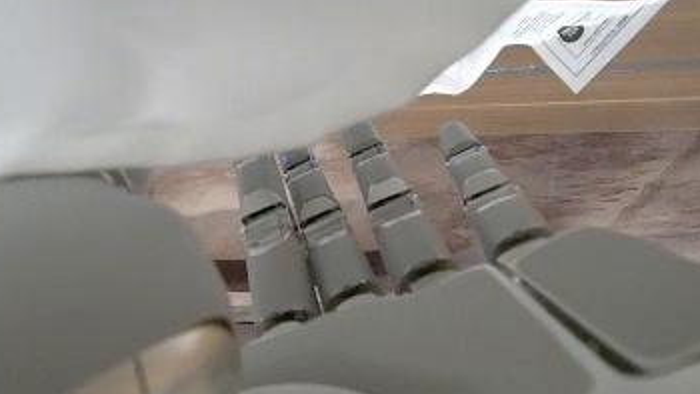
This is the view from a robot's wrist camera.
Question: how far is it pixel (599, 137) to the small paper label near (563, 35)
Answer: 38.0 cm

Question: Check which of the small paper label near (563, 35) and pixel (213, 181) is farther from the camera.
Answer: pixel (213, 181)

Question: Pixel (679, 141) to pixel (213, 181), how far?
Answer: 53.1 cm

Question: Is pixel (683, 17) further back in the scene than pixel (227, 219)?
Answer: no

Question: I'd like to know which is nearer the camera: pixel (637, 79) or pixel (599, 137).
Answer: pixel (637, 79)

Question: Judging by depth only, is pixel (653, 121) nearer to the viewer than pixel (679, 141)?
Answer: yes

